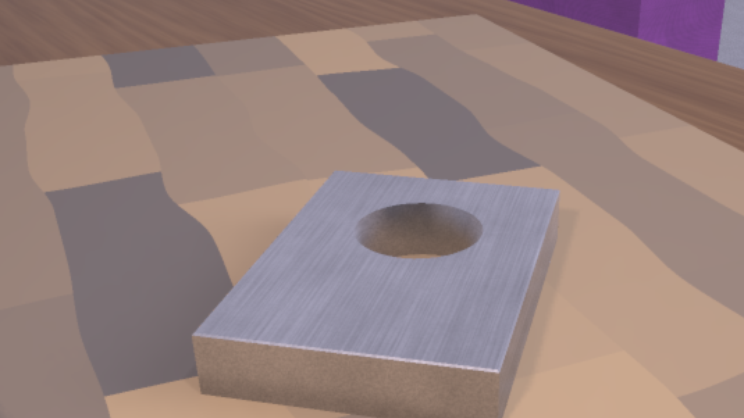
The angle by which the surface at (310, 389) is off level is 90 degrees.
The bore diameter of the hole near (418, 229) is 3.8 cm.
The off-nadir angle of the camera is 66 degrees.
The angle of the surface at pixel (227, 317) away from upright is 90 degrees.
